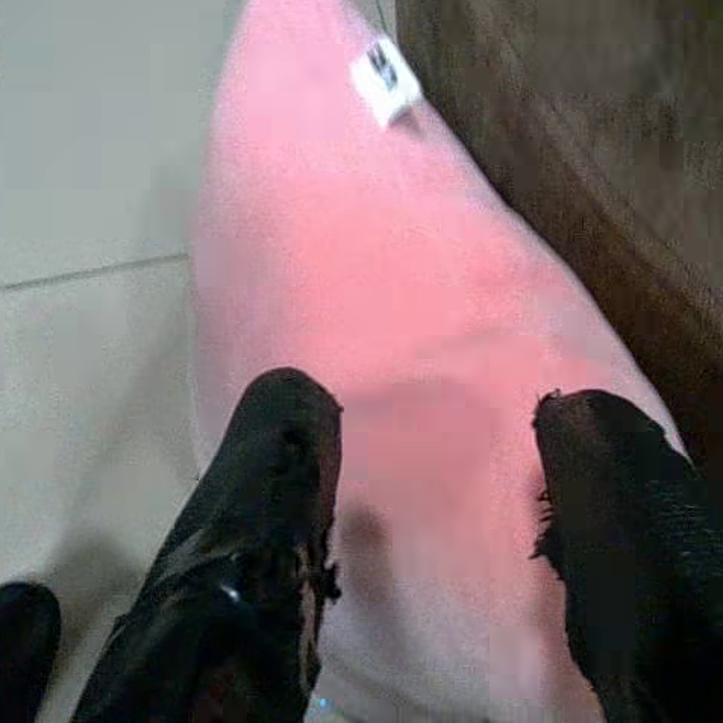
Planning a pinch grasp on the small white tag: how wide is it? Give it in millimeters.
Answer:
~17 mm
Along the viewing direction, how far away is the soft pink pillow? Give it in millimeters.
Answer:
~187 mm
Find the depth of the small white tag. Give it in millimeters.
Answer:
~200 mm
